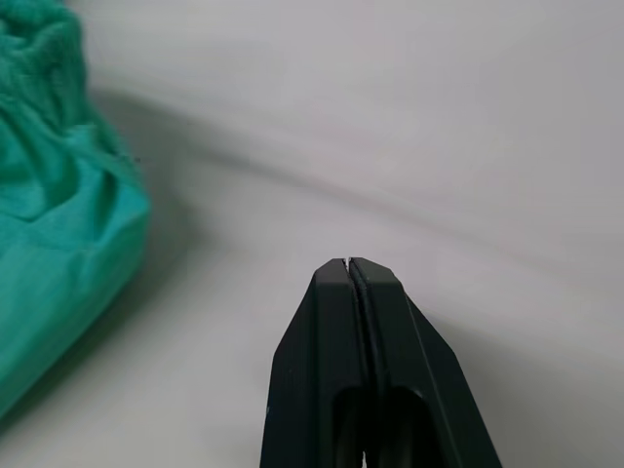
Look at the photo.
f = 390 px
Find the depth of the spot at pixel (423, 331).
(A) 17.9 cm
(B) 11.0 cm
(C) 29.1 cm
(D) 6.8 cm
(D) 6.8 cm

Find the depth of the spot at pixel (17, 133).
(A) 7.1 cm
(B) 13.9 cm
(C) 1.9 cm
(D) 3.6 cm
(B) 13.9 cm

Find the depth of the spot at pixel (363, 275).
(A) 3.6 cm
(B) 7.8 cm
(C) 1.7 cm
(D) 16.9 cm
(B) 7.8 cm

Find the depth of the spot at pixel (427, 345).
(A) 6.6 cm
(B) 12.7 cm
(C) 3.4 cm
(A) 6.6 cm

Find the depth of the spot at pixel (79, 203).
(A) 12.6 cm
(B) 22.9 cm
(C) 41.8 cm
(A) 12.6 cm

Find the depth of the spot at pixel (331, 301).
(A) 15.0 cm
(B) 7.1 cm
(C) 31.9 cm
(B) 7.1 cm

